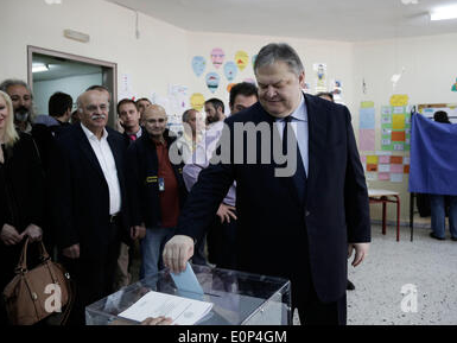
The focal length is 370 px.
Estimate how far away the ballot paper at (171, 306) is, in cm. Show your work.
Opposite edges: (118, 316), (212, 304)
Actual span ≈ 21.8 cm
Span in the image = √((212 - 118)² + (316 - 304)²) = 95 px
Distance = focal length · actual span / span in the image = 370 · 21.8 / 95 = 84.9 cm
